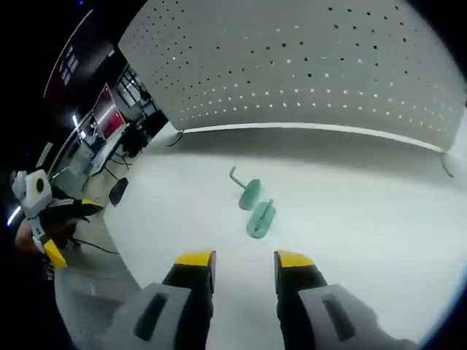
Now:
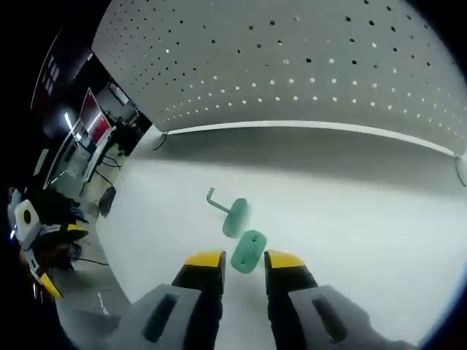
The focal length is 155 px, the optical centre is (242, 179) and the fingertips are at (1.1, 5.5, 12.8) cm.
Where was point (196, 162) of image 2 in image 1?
[212, 154]
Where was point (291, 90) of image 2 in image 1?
[296, 97]
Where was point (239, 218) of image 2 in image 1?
[254, 194]
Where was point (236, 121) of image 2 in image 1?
[249, 122]
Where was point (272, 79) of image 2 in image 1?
[281, 89]
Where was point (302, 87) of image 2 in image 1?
[305, 96]
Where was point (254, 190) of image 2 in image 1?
[267, 176]
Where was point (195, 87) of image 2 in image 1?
[215, 91]
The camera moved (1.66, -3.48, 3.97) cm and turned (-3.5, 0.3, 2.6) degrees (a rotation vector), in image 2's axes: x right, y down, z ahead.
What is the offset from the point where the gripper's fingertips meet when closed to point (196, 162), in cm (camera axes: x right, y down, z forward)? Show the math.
In image 1: (212, 154)
Lens distortion: small
Without the rotation = (212, 154) rotated by (3.5, -0.3, -2.6) degrees = (209, 146)
Disparity in y = 146 − 162 = -16 px
Pixels from centre = 146 − 179 = -33 px
Depth = (focal length × move down − pixels from centre × move ahead) / disparity = (155 × (-3.48) − (-33) × 3.97) / (-16) = (-539.4 − (-131.01)) / (-16) = -408.39 / (-16) = 25.5 cm
Right of the camera ≈ -7.8 cm
Down from the camera ≈ -2.9 cm
From the fingertips = (right, down, depth) − fingertips = (-7.8, -2.9, 25.5) − (1.1, 5.5, 12.8) = (-8.9, -8.4, 12.7) cm
Between the fingers? no
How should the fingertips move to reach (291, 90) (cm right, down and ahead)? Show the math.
In image 1: (296, 97)
Lens distortion: too large to triangulate
Depth by eye ≈ 16.3 cm
Right of the camera ≈ 6.1 cm
Down from the camera ≈ -11.2 cm
From the fingertips = (right, down, depth) − fingertips = (6.1, -11.2, 16.3) − (1.1, 5.5, 12.8) = (5.0, -16.7, 3.5) cm
Between the fingers? no
